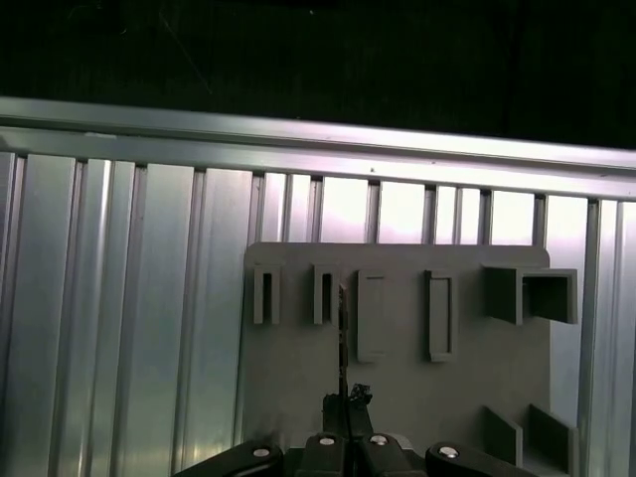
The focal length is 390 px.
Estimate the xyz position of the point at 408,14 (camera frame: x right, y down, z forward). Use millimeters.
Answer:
(247, -619, 1059)

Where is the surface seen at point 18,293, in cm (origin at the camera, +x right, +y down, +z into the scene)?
(-19.4, 3.3, 25.2)

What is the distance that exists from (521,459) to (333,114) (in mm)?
939

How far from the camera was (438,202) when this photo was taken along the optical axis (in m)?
0.270

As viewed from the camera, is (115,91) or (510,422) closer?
(510,422)

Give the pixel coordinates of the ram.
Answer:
(343, 332)

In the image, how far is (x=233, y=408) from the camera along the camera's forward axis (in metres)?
0.259

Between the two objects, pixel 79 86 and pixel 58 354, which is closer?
pixel 58 354

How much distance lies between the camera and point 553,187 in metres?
0.274

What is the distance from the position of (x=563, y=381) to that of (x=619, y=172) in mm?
153

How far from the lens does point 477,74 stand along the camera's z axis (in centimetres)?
106.0

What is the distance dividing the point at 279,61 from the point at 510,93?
24.65 inches

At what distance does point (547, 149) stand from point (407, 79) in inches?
34.09

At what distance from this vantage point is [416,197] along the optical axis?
269 millimetres

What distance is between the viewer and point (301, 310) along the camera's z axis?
0.846ft

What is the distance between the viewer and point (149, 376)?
25.7cm

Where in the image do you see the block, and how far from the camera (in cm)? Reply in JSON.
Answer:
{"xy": [372, 318], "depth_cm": 25.2}

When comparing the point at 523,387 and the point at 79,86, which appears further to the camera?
the point at 79,86

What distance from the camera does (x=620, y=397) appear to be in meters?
0.272
